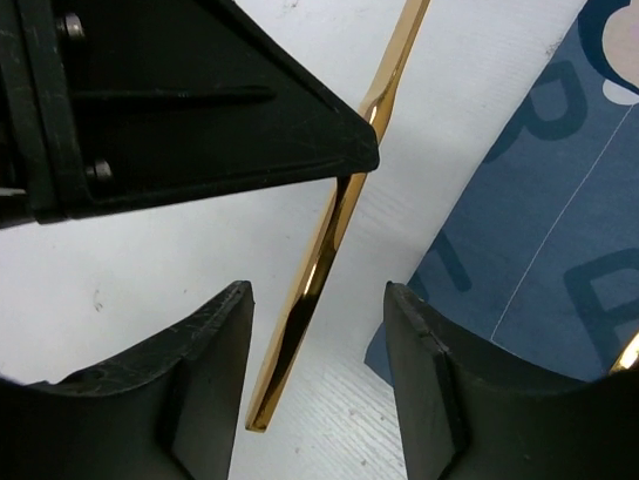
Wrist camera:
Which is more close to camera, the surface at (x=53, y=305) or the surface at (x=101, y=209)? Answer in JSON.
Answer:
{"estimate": "surface at (x=101, y=209)"}
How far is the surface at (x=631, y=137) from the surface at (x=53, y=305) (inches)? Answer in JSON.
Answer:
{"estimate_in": 16.4}
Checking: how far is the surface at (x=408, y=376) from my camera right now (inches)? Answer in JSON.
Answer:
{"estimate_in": 4.3}
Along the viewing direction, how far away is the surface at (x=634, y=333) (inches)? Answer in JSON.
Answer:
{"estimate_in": 8.1}
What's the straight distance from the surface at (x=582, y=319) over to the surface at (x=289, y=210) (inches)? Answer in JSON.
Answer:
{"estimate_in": 6.9}
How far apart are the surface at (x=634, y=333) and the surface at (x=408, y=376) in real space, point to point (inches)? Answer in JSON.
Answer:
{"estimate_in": 6.0}
